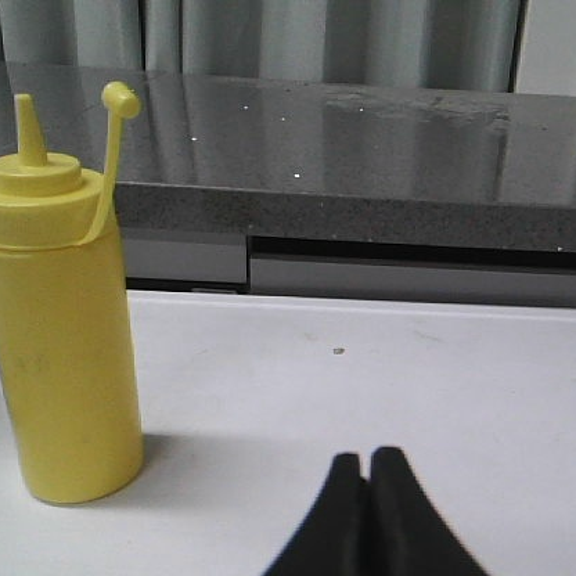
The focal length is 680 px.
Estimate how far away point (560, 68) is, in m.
1.077
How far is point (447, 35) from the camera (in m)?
1.087
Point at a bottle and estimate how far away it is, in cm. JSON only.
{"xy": [43, 227], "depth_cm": 29.3}
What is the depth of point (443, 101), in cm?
98.4
